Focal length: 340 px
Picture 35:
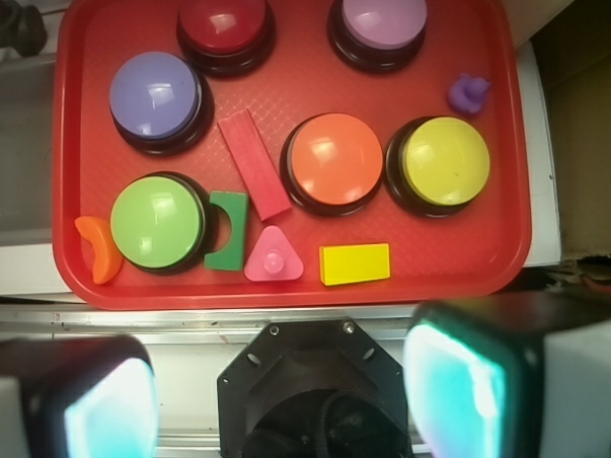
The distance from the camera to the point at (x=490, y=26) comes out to 307 mm.
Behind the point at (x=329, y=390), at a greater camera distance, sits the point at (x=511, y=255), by 94 mm.
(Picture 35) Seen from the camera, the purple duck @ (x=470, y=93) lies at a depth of 292 mm.
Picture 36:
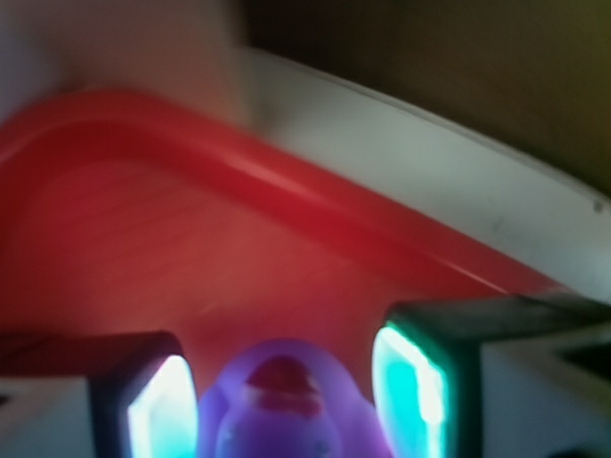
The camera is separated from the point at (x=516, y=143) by 123 mm.
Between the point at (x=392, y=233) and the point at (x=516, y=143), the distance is 69 mm.
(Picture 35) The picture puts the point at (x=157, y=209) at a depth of 254 mm.
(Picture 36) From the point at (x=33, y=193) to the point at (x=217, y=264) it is 69 mm.
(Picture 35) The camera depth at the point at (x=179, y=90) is 265 mm.
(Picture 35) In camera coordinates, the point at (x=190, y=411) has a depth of 276 mm.
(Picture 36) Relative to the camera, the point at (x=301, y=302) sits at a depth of 103 mm.
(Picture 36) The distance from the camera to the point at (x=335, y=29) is 121 mm.
